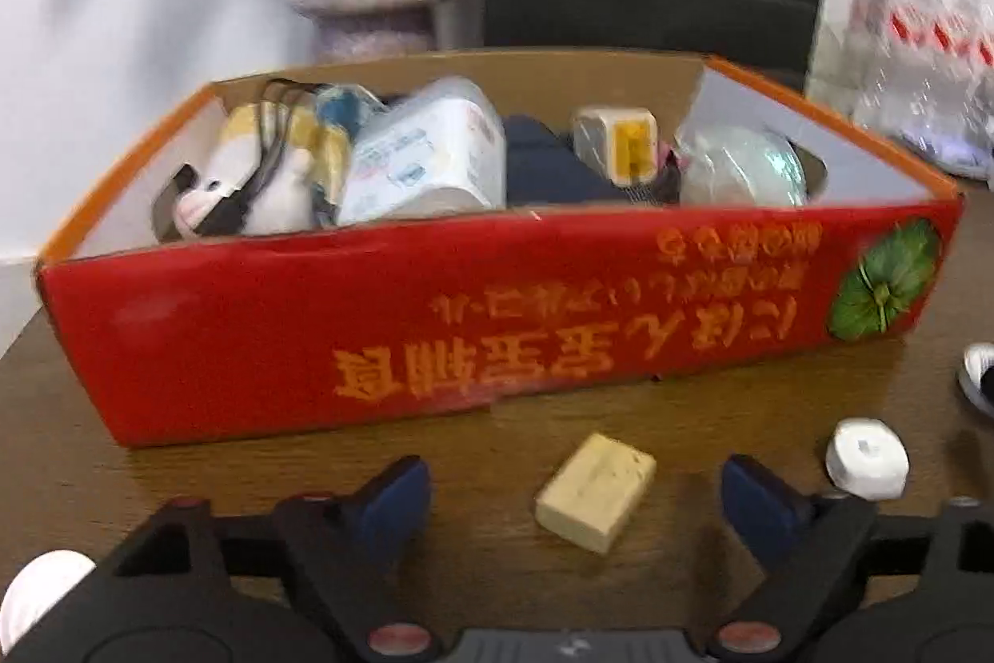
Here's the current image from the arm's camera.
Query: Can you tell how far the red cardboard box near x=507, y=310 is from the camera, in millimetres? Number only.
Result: 164
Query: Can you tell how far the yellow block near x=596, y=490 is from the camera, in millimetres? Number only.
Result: 154
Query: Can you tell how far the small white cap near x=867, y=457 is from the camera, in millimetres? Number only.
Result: 170
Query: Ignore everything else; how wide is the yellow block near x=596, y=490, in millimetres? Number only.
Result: 23
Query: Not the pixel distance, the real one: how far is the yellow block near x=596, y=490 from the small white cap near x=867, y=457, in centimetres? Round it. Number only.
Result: 9
